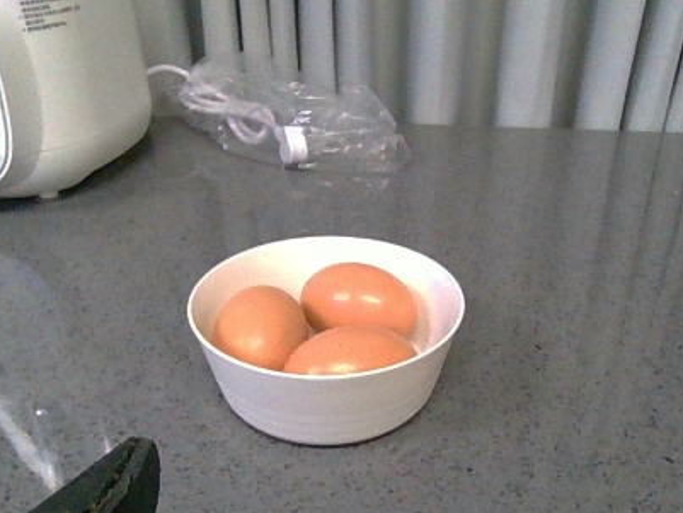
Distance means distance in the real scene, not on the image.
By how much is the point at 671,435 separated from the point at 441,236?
21.9 cm

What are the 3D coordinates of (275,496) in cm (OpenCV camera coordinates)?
(-2.5, 9.1, 25.2)

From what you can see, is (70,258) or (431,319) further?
(70,258)

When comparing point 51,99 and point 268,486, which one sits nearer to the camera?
point 268,486

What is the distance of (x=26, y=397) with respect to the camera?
0.309 m

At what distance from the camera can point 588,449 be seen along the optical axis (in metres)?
0.273

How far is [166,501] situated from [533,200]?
372 millimetres

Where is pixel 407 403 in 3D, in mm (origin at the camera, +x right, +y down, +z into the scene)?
(27, 59, 269)

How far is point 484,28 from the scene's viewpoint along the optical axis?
0.694 meters

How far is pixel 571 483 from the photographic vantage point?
0.836 ft

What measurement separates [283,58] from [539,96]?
0.854ft

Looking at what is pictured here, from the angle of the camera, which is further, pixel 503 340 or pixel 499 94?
pixel 499 94

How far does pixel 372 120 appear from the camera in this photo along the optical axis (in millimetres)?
591

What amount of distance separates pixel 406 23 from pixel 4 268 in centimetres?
45.6

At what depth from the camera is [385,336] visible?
27.4cm

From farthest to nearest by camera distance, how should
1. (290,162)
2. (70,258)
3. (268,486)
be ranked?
(290,162) → (70,258) → (268,486)

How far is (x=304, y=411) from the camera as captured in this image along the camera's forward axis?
0.838 feet

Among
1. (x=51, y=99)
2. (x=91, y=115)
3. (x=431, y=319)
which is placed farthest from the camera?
(x=91, y=115)

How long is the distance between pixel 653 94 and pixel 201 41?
461 millimetres

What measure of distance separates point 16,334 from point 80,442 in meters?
0.104

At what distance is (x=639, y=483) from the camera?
25.4 centimetres

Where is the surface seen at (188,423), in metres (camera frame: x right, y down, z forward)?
(-0.066, 0.072, 0.291)

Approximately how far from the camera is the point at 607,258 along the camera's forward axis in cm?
43.2
